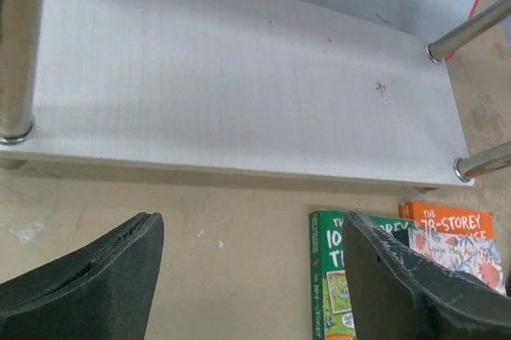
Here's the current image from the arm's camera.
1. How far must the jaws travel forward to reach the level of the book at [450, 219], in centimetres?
21.1 cm
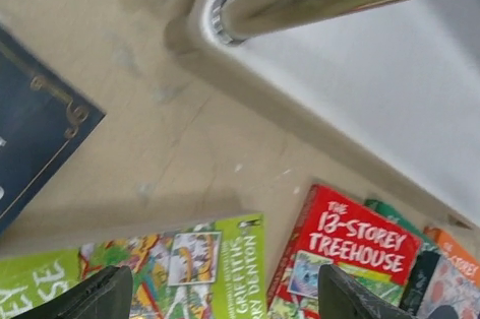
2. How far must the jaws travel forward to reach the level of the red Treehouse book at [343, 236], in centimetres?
17.1 cm
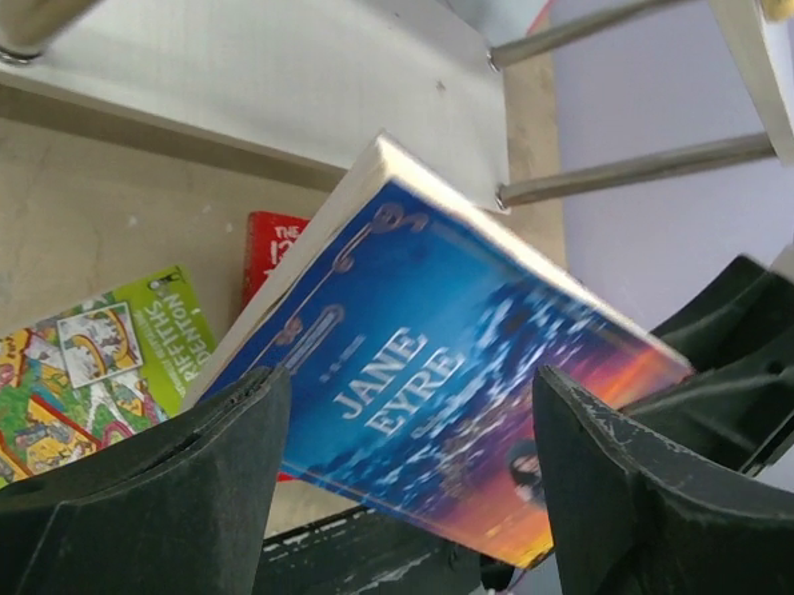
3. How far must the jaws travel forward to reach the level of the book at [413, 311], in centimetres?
5.1 cm
